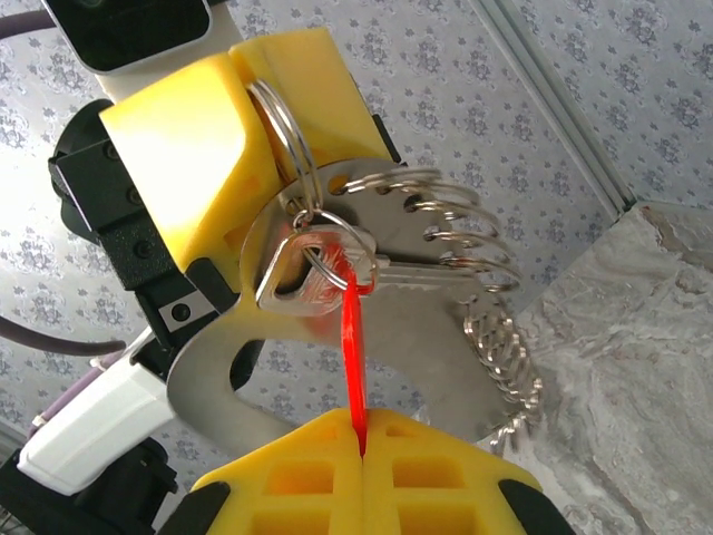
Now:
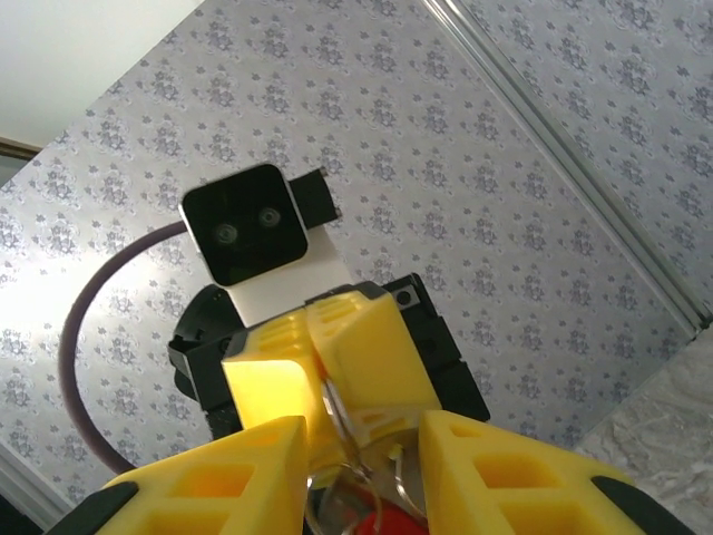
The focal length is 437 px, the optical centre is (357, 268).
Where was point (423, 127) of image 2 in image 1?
out of view
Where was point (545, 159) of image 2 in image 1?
[489, 36]
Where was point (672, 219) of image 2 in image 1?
[609, 98]
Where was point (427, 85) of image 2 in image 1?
out of view
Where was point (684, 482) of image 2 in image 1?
[602, 342]
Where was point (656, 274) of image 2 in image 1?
[589, 159]
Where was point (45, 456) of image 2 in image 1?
out of view
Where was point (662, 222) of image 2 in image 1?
[599, 102]
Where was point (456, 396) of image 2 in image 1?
moved
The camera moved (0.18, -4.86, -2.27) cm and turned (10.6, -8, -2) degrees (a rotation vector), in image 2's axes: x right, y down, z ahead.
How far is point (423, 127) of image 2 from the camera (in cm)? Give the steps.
Same point in image 1: out of view, so can't triangulate
Depth by eye ≈ 71.5 cm
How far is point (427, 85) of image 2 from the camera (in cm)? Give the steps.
Same point in image 1: out of view, so can't triangulate
Depth by eye ≈ 70.9 cm
